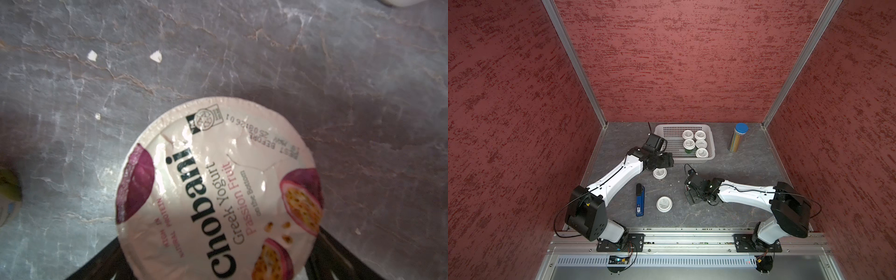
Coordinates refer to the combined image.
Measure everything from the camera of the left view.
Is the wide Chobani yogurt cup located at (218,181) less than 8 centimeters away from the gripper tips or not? yes
